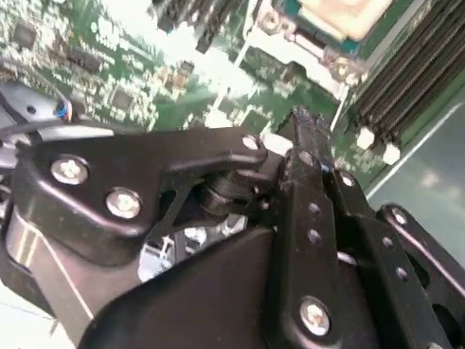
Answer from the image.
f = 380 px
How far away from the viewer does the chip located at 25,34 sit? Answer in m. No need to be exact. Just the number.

0.20

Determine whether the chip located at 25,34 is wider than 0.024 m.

No.

